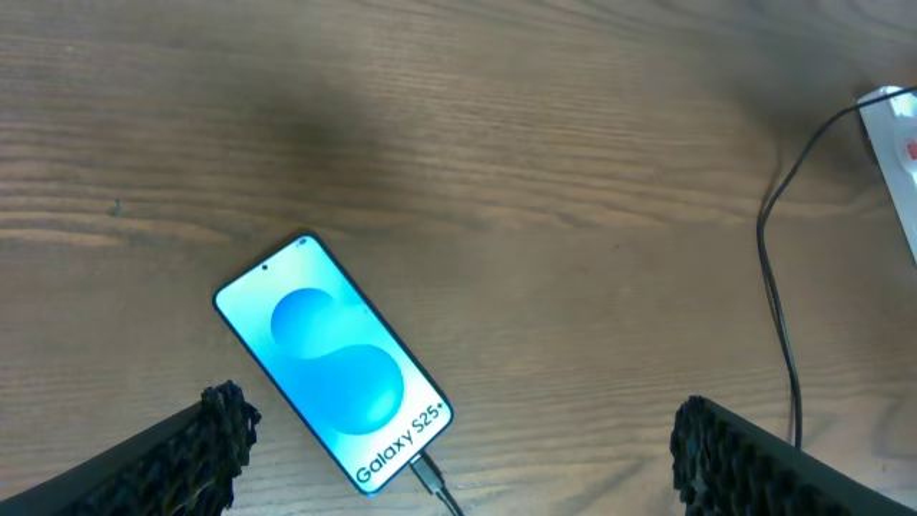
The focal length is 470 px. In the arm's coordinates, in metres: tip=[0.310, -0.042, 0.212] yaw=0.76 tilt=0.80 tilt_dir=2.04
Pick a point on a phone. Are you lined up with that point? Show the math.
Phone: pixel (354, 384)
Going straight down, the gripper lands at: (363, 409)
Gap right in the image ≈ -0.006 m
Gap up in the image ≈ 0.015 m
Image right, in the arm's axes = (cos(yaw), sin(yaw)) = (cos(0.76), sin(0.76)) = (0.725, 0.689)
Image up, in the arm's axes = (-sin(yaw), cos(yaw)) = (-0.689, 0.725)
Move = gap right * image right + gap up * image up = -0.006 * (0.725, 0.689) + 0.015 * (-0.689, 0.725) = (-0.015, 0.007) m
New position = tip + move = (0.310, -0.042) + (-0.015, 0.007) = (0.295, -0.035) m
Length of the move = sqrt((-0.015)^2 + 0.007^2) = 0.017 m
Lined up (within 0.02 m)? 0.017 < 0.02, so yes
